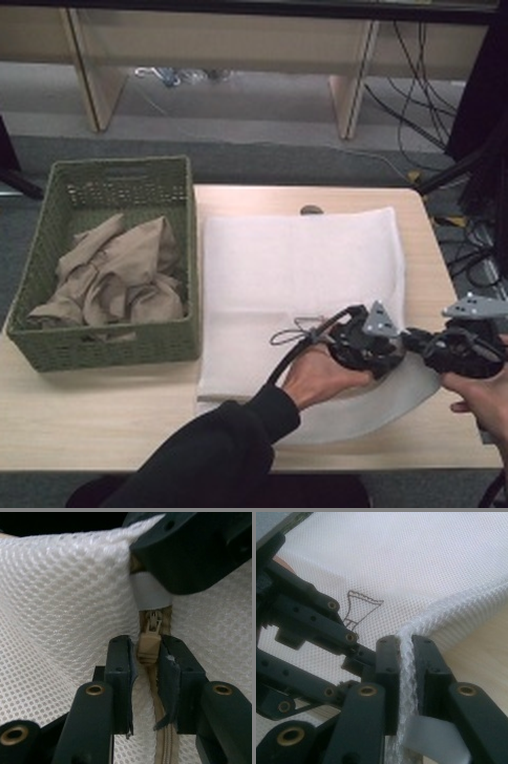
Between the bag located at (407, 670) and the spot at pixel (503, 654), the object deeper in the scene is the spot at pixel (503, 654).
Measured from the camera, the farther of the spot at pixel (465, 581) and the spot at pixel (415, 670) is the spot at pixel (465, 581).
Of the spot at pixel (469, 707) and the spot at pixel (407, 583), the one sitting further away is the spot at pixel (407, 583).
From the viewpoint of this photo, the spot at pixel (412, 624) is 12.9 centimetres away.
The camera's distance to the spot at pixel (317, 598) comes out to 12.3 centimetres.
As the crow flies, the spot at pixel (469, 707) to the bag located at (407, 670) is 3.3 centimetres.
